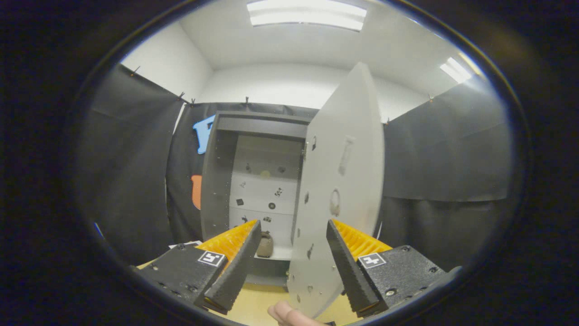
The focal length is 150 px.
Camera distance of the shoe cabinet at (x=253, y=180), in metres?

0.761 metres.

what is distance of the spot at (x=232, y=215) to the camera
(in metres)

0.723 metres.

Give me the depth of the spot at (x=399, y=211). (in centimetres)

88.0 centimetres.

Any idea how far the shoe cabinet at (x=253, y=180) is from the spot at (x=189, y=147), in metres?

0.719 metres.

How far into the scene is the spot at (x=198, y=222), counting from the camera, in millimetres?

877 millimetres.

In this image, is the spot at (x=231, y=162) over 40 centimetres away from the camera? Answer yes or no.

Yes.

